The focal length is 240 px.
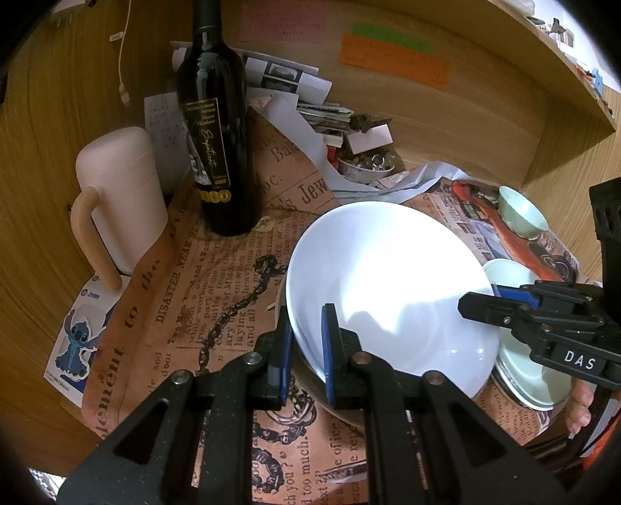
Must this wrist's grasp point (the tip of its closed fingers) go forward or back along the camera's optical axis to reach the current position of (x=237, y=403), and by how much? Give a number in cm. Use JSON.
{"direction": "back", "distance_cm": 7.3}

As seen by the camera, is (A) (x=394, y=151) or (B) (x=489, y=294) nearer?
(B) (x=489, y=294)

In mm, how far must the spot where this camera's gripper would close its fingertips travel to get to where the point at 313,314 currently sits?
13

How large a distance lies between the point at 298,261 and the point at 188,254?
0.602 feet

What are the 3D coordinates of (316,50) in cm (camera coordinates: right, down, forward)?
(1.0, -34.1, 29.9)

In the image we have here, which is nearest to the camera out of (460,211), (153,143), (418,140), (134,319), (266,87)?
(134,319)

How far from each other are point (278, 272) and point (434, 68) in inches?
17.57

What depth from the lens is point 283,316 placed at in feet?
0.367

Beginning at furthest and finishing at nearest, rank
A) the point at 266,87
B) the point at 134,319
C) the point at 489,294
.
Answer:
the point at 266,87, the point at 134,319, the point at 489,294

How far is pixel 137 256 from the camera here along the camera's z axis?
0.629ft

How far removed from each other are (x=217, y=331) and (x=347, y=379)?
0.140 m

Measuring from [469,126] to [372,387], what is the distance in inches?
20.74

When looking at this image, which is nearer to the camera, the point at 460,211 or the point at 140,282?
the point at 140,282

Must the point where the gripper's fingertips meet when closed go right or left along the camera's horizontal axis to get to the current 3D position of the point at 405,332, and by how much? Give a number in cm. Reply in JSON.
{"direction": "right", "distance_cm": 7.0}

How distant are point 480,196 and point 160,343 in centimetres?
65.8

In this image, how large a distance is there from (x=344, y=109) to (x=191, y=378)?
34.6 centimetres

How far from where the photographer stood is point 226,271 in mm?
229

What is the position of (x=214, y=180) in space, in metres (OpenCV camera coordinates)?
(-0.098, -0.073, 0.224)

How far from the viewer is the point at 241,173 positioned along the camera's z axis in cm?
23.8

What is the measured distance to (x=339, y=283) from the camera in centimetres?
16.5

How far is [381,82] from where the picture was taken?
0.335 m

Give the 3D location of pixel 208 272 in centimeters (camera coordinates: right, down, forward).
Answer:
(-10.6, 2.2, 23.3)

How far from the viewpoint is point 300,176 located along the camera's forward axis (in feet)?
0.934

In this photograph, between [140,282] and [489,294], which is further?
[140,282]

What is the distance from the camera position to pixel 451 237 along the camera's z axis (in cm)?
16.3

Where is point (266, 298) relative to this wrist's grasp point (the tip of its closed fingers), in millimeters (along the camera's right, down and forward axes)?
(-39, 8, 77)

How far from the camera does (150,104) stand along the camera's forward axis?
191 millimetres
